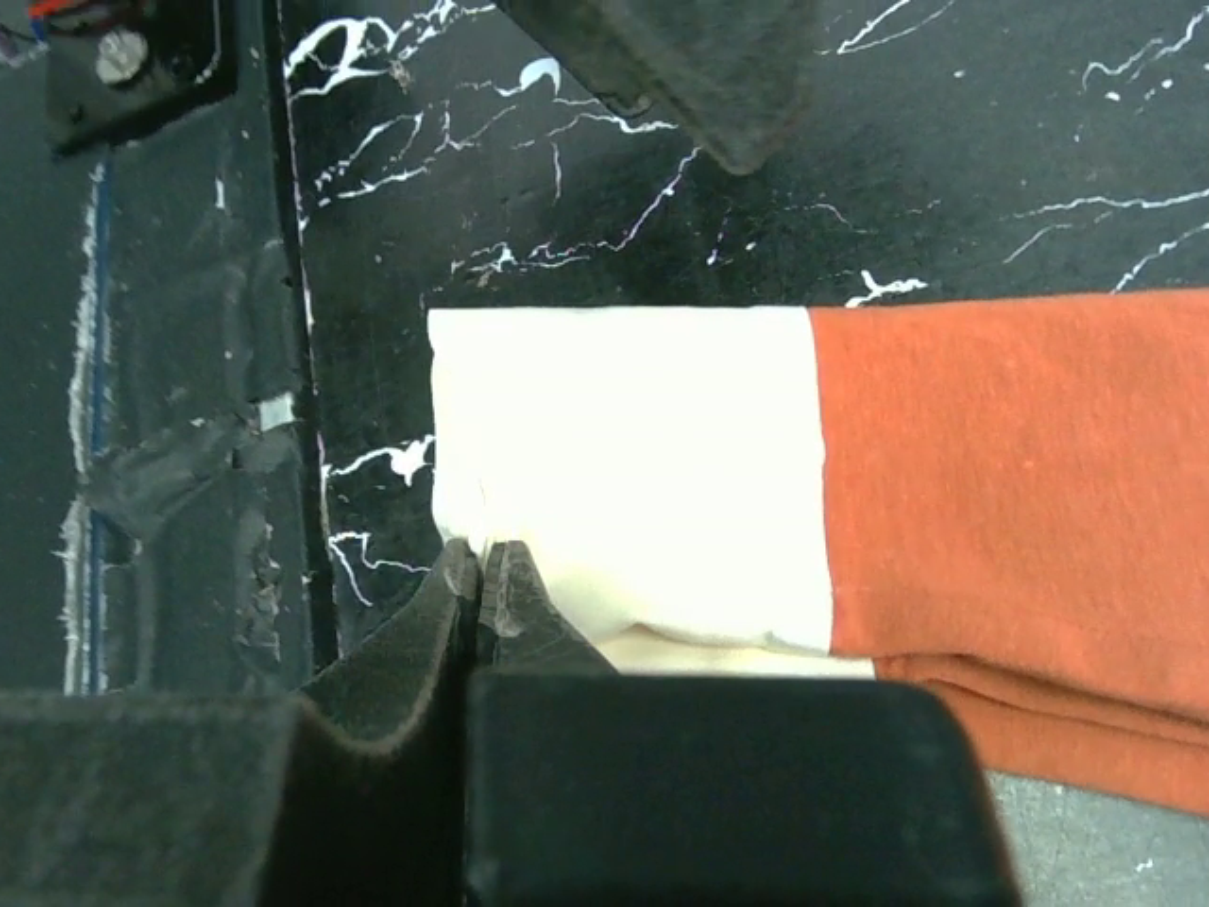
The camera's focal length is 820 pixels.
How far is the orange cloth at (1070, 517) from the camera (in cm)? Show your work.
Actual size ≈ 8.2 cm
Opposite edges: (1070, 297), (1070, 781)
Apparent size = 781 - 297 = 484 px
Depth = focal length × actual size / apparent size = 820 × 8.2 / 484 = 13.9 cm
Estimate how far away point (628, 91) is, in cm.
16.9
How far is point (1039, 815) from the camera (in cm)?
13.2
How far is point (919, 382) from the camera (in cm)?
14.7
